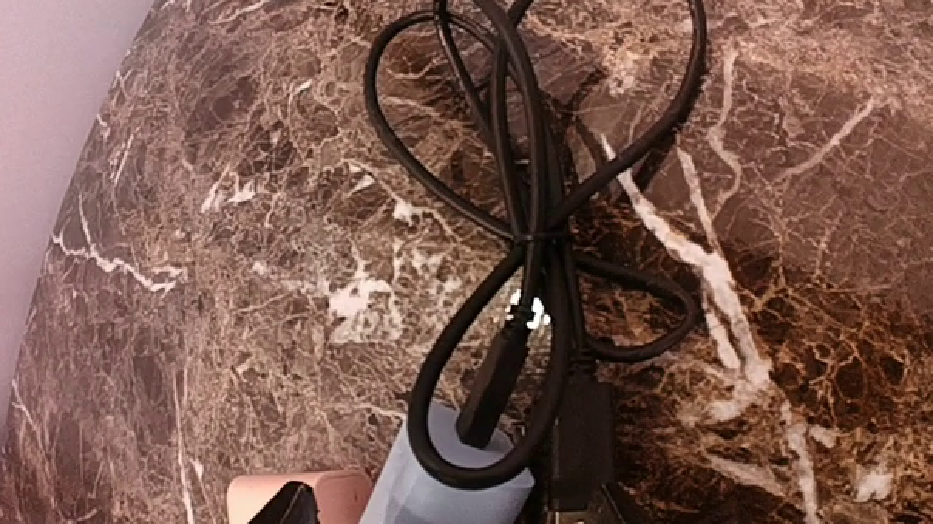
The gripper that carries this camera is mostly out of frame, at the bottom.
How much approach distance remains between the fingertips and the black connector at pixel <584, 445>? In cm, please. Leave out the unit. 1.1
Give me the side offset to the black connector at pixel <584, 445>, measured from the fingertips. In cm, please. right: 2.7
